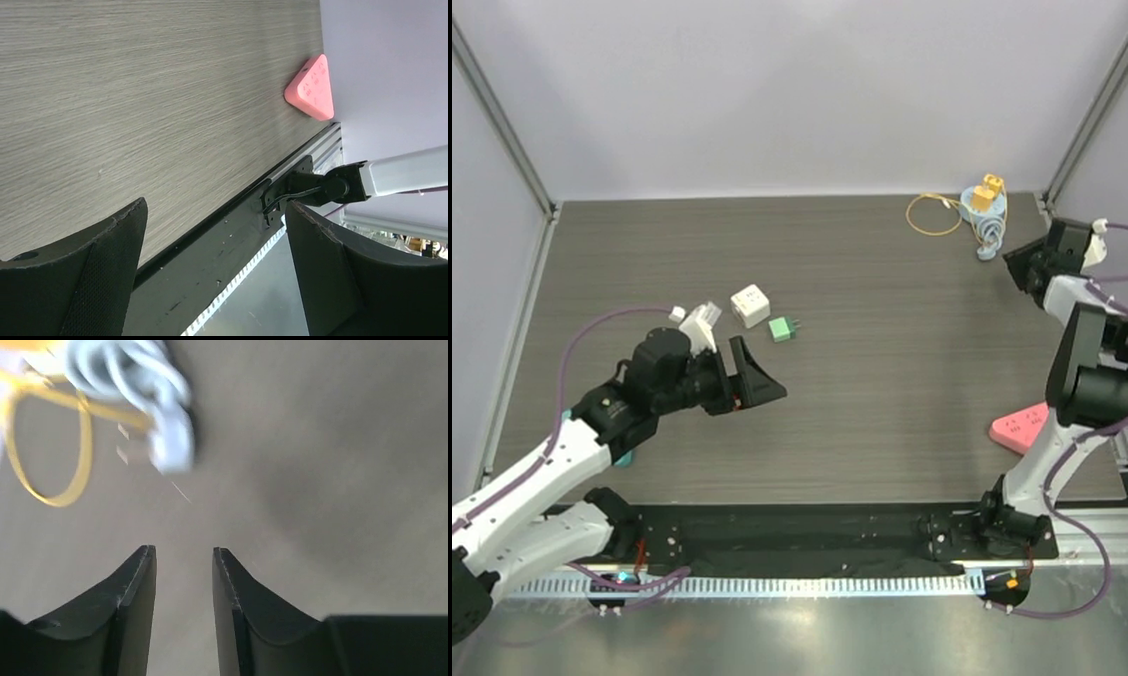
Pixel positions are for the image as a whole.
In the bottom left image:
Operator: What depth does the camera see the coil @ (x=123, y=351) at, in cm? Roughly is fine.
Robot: Maybe 22 cm.
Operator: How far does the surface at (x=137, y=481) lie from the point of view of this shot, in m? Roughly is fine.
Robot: Close to 0.28 m.
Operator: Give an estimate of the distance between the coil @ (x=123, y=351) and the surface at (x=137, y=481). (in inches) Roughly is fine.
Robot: Around 4 in.
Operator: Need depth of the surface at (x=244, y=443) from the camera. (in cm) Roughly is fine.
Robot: It's 22 cm away.
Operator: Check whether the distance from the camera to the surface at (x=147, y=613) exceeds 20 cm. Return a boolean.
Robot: False
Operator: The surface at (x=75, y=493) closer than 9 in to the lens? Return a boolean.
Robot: False
